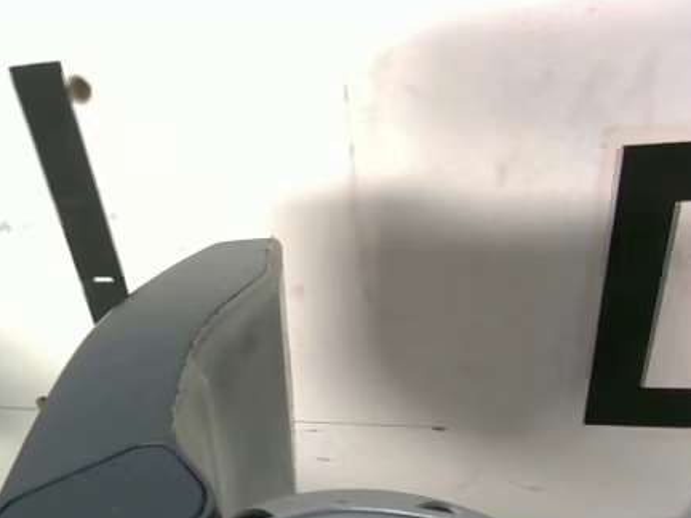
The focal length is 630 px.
In camera coordinates, pixel (523,181) has a depth of 20.2 cm.
Looking through the camera, pixel (63,334) is about 25.1 cm away.
From the camera's viewpoint, the closer of pixel (483,16) and pixel (349,421) is pixel (483,16).
The depth of pixel (279,189) is 21.1 cm.
Seen from the camera, pixel (336,402) lies at a depth of 25.0 cm.
The image puts pixel (304,461) at a depth of 26.6 cm.
The distance separating pixel (279,189) and pixel (349,421) is roughly 10.2 cm.
